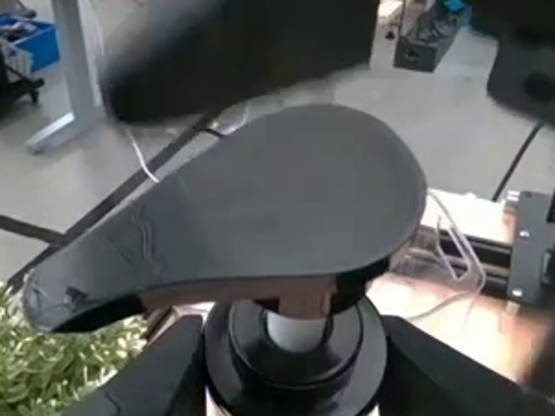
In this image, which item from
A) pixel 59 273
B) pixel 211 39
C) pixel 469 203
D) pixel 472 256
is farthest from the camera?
pixel 469 203

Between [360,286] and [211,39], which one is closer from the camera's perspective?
[360,286]

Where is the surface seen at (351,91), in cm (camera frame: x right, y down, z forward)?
(39.0, -62.4, 327.7)

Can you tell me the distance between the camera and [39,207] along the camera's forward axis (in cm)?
228.7

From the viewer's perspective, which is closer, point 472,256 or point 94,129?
point 472,256

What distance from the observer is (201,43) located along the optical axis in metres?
0.085

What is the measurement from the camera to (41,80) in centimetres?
313.4

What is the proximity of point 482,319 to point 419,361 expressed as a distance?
1.784 ft

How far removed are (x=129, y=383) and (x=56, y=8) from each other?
113.41 inches

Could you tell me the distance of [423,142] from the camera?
9.238 ft

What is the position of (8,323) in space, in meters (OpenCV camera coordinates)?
(-0.133, 0.057, 0.283)

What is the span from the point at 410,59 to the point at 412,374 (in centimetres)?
191.3

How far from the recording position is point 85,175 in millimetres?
2505

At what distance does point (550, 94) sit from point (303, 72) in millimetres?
59

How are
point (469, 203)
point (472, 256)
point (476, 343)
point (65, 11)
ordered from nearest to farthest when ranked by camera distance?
point (476, 343) < point (472, 256) < point (469, 203) < point (65, 11)

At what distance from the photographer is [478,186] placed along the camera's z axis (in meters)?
2.523

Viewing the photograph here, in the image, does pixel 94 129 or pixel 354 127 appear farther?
pixel 94 129

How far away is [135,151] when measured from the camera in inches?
106.00

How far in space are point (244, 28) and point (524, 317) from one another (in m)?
0.574

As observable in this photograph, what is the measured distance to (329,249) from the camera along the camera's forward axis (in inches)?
2.32

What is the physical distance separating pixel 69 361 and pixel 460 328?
40.5 cm

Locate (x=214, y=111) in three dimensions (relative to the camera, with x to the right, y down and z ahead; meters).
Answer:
(-0.010, -0.015, 0.096)

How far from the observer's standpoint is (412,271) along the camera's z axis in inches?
25.08
